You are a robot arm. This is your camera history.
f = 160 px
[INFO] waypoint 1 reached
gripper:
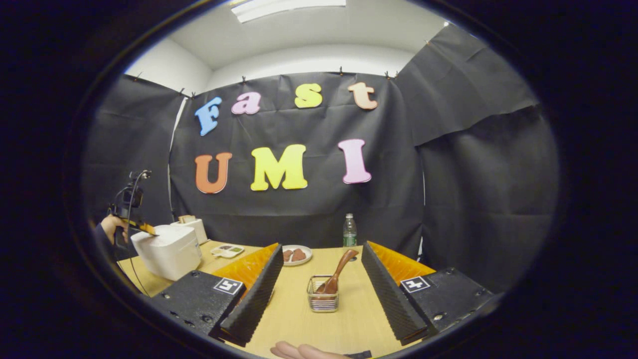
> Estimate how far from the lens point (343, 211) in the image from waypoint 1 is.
About 895 mm.
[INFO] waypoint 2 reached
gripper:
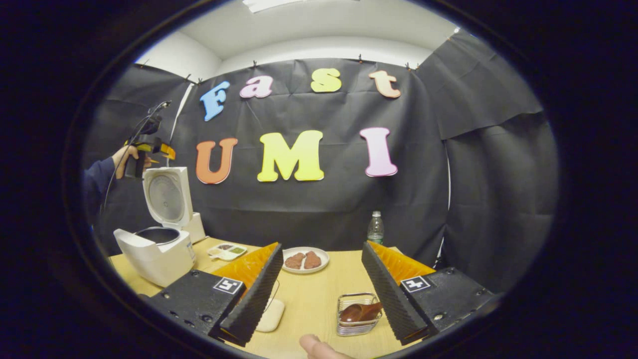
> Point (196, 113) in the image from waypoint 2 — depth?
Its depth is about 787 mm.
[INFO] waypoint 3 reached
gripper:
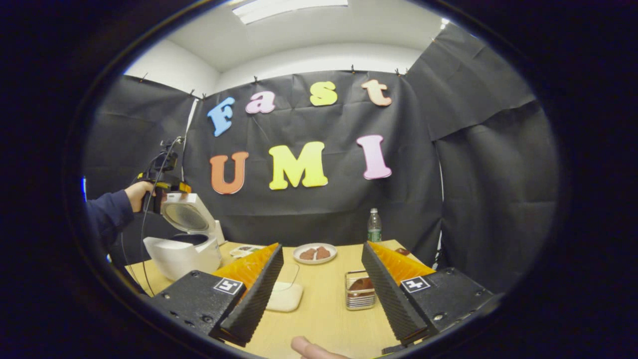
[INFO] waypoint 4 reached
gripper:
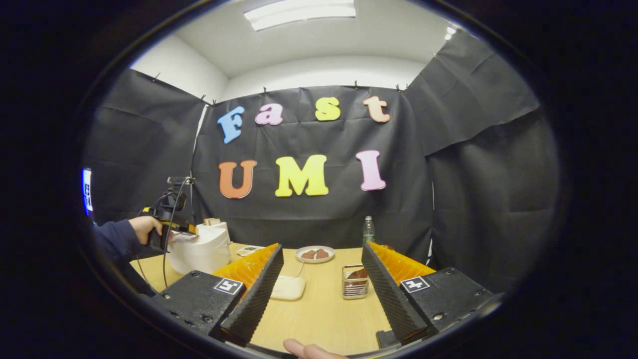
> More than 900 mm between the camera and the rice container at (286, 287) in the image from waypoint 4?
No
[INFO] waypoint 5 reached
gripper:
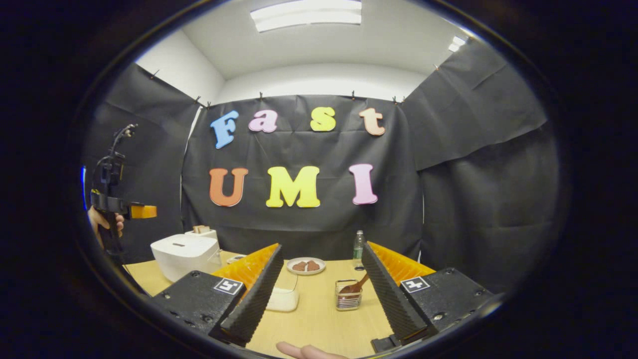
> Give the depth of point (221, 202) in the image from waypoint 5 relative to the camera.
950 mm, roughly.
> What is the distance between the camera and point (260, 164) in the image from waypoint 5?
Around 1042 mm.
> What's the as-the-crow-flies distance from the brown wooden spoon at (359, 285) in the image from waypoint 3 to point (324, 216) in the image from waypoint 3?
It's about 592 mm.
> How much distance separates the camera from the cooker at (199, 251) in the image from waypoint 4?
Depth: 340 mm.
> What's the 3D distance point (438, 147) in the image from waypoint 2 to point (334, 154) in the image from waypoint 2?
Straight line: 639 mm.
